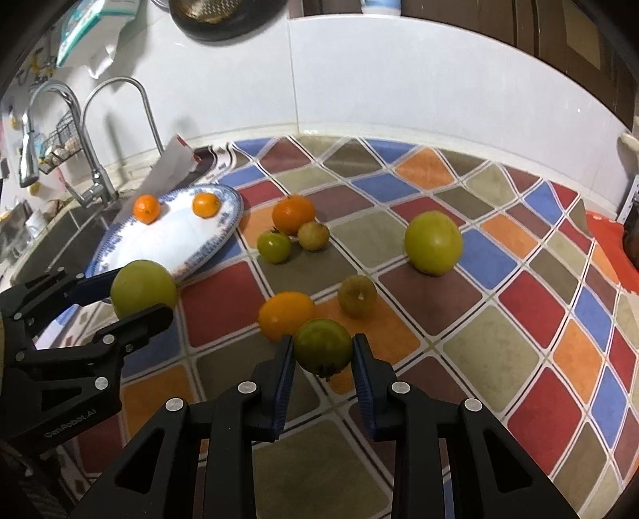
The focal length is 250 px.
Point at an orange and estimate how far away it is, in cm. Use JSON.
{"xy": [284, 312], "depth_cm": 15.0}
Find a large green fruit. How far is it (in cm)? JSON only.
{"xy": [433, 244], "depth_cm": 17.1}
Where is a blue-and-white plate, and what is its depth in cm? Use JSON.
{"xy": [180, 240], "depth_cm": 24.8}
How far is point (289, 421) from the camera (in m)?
0.13
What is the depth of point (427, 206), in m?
0.27
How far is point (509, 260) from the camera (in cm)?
20.5
